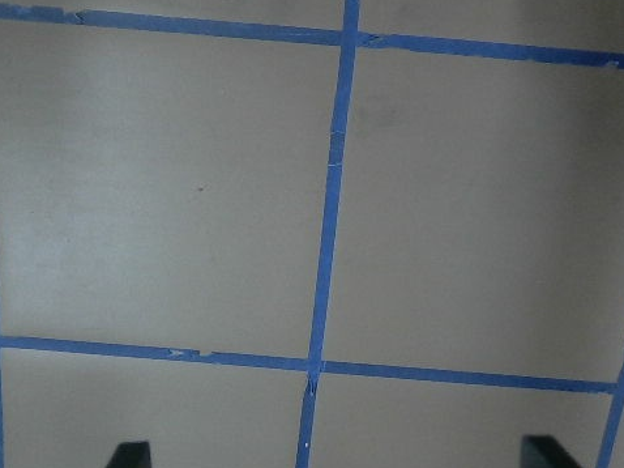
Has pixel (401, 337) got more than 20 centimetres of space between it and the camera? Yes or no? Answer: yes
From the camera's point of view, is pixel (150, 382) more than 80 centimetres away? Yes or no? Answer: no
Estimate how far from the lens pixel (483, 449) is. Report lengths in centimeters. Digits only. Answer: 48.7
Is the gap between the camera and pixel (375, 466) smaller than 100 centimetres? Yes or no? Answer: yes
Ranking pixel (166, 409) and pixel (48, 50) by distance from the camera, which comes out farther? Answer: pixel (166, 409)
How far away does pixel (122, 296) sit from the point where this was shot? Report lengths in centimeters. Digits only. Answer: 44.7
